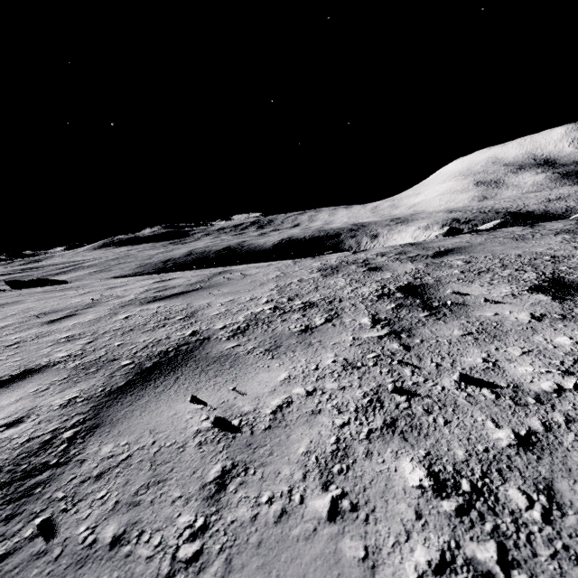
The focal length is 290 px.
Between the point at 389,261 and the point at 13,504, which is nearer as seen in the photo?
the point at 13,504

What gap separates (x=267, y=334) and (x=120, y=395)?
96 cm

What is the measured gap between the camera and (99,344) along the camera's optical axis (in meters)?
2.40

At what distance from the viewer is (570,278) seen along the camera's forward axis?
2434mm

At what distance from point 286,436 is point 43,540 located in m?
0.73

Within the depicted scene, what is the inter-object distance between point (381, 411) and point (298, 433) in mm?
337

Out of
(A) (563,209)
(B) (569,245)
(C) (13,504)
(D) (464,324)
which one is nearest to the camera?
(C) (13,504)

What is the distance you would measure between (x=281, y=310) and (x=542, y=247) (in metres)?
3.78

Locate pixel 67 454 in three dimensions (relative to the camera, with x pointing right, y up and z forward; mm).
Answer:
(-865, -646, 1127)

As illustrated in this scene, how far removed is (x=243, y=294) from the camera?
3.54 metres

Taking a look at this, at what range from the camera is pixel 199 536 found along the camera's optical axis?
2.46 ft

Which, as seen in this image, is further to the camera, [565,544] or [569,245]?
[569,245]

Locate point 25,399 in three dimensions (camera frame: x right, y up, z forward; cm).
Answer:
(-148, -62, 162)

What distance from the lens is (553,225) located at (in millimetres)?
6230

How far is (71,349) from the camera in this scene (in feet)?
7.76

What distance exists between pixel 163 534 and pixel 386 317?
177 cm

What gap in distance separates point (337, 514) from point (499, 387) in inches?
33.7

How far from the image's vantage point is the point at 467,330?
68.2 inches

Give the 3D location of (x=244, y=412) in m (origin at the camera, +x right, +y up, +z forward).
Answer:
(-0.19, -0.53, 1.24)

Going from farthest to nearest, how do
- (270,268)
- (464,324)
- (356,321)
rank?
(270,268)
(356,321)
(464,324)

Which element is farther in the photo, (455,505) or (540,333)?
(540,333)

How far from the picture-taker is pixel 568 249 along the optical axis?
11.7ft

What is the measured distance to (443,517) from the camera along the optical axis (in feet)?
2.34
